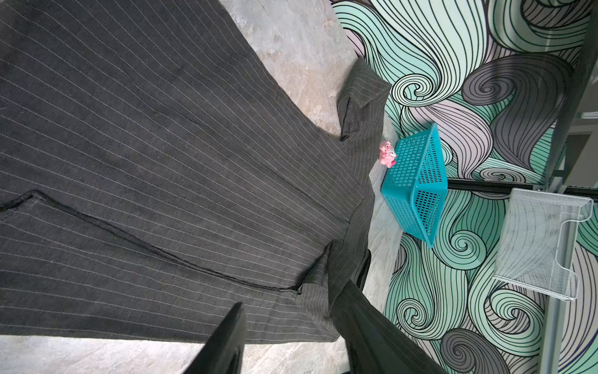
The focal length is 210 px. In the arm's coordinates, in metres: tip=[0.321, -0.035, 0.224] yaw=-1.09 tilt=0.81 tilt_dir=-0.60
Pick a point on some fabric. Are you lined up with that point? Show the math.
Fabric: at (187, 201)
Going straight down, the gripper lands at: (169, 222)
Error right in the image ≈ 0.022 m
Error up in the image ≈ 0.020 m
Image right, in the arm's axes = (cos(yaw), sin(yaw)) = (cos(-1.09), sin(-1.09)) = (0.462, -0.887)
Image up, in the arm's axes = (-sin(yaw), cos(yaw)) = (0.887, 0.462)
Move = error right * image right + error up * image up = 0.022 * (0.462, -0.887) + 0.020 * (0.887, 0.462) = (0.028, -0.010) m
Goal = tip + move = (0.321, -0.035) + (0.028, -0.010) = (0.349, -0.045) m
Distance to move = sqrt(0.028^2 + (-0.010)^2) = 0.030 m
Lined up (within 0.02 m)? 0.030 >= 0.02, so no
